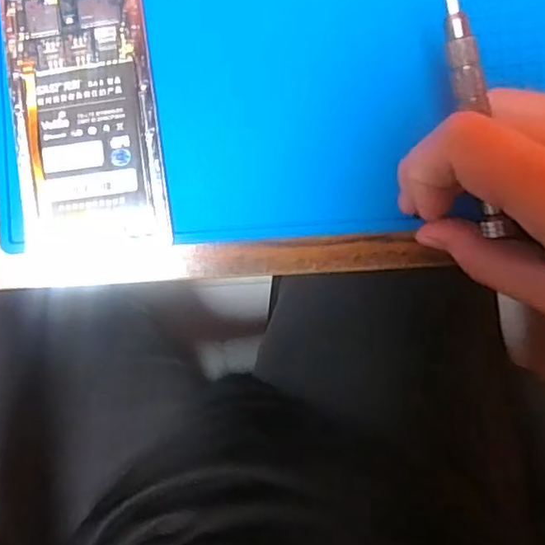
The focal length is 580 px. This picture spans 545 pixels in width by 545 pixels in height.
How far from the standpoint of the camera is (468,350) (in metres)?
0.559

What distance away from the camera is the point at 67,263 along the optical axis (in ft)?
0.879

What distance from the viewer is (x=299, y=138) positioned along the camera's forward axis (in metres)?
0.295

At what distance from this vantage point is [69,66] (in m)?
0.259

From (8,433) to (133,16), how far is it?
0.393 metres

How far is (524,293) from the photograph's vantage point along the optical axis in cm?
25.7

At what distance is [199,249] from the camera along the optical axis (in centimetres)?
27.8

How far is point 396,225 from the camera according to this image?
0.290 meters

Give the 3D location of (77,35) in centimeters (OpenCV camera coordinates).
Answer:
(-9.5, -11.6, 25.8)

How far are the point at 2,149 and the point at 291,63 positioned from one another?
153 mm

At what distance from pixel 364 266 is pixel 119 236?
118 mm

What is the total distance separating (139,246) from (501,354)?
40.7 cm

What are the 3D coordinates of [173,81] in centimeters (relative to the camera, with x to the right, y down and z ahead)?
(-5.1, -9.6, 27.5)

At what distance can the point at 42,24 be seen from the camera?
25.4 centimetres

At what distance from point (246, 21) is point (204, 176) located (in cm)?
8.3

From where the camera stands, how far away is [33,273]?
269 millimetres

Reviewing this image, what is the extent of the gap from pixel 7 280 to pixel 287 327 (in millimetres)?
360

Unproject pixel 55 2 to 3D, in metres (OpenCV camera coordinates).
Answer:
(-0.106, -0.133, 0.255)
